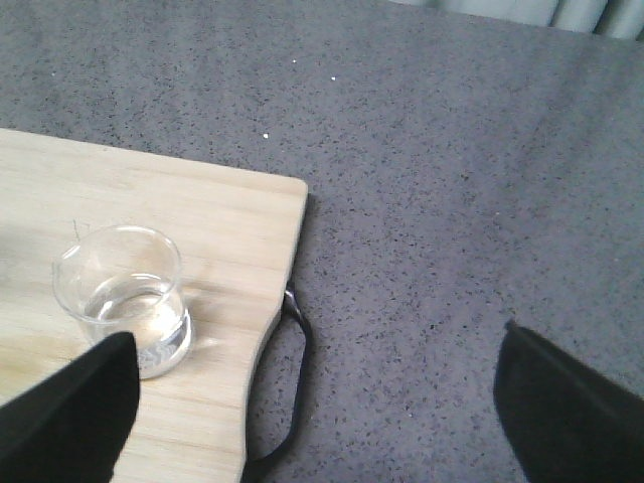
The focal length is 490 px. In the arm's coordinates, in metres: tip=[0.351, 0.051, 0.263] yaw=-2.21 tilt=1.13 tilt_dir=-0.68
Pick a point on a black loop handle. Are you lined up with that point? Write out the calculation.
Black loop handle: at (258, 467)
Where the gripper would land if it went straight down: below the picture
Gap right in the picture ≈ -0.024 m
Gap up in the picture ≈ 0.020 m
Picture right, in the arm's axes = (cos(yaw), sin(yaw)) = (cos(-2.21), sin(-2.21)) = (-0.597, -0.803)
Picture up, in the arm's axes = (-sin(yaw), cos(yaw)) = (0.803, -0.597)
Move = gap right × picture right + gap up × picture up = -0.024 × (-0.597, -0.803) + 0.020 × (0.803, -0.597) = (0.030, 0.007) m
New position = tip + move = (0.351, 0.051) + (0.030, 0.007) = (0.381, 0.058) m
Distance to move = √(0.030² + 0.007²) = 0.031 m
Lined up (within 0.02 m)? 0.031 ≥ 0.02, so no
